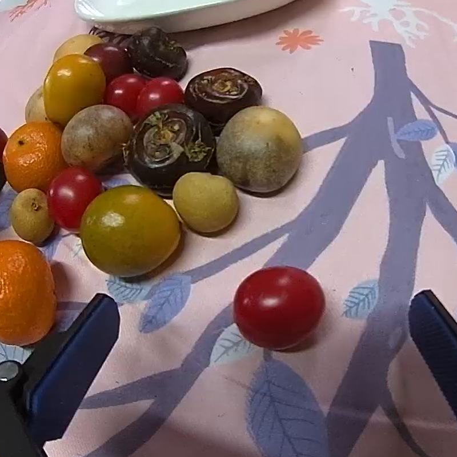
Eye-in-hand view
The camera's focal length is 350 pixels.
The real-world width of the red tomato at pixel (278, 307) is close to 3.2 cm.
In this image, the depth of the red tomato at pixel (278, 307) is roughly 11.1 cm.
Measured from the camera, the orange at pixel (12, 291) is 10.9 cm away.
